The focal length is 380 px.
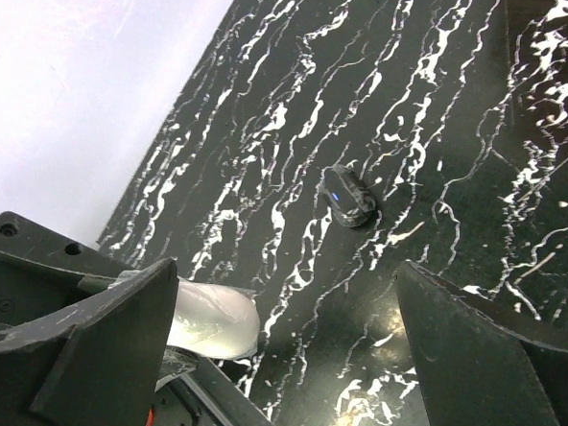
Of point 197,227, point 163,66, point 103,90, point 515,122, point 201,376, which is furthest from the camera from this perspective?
point 163,66

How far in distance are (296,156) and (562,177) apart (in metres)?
0.261

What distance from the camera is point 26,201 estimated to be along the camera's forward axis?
0.575 meters

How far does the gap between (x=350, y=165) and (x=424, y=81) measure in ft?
0.375

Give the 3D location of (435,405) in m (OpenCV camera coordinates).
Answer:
(0.045, 0.058, 0.110)

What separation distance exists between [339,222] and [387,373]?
5.66 inches

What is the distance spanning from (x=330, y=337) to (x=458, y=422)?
263mm

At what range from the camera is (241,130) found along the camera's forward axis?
0.518 m

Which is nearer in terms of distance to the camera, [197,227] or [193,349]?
[193,349]

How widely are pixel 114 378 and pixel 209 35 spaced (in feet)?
2.152

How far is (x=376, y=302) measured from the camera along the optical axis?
0.336 m

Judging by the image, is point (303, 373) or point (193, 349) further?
point (303, 373)

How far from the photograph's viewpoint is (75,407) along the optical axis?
0.252 ft

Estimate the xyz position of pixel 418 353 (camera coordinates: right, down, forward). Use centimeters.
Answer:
(4.5, 4.7, 12.3)

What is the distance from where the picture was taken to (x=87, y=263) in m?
0.188

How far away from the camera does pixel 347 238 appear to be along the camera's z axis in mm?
375

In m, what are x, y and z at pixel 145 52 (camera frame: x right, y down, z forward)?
(-0.224, -0.260, 0.613)

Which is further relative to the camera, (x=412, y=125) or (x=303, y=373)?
(x=412, y=125)

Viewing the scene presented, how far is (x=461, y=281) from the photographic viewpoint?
304mm

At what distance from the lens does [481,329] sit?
82 mm

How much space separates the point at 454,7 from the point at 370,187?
0.707 ft

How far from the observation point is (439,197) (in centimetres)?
33.8

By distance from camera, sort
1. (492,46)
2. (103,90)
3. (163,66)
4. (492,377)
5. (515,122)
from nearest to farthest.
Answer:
(492,377)
(515,122)
(492,46)
(103,90)
(163,66)
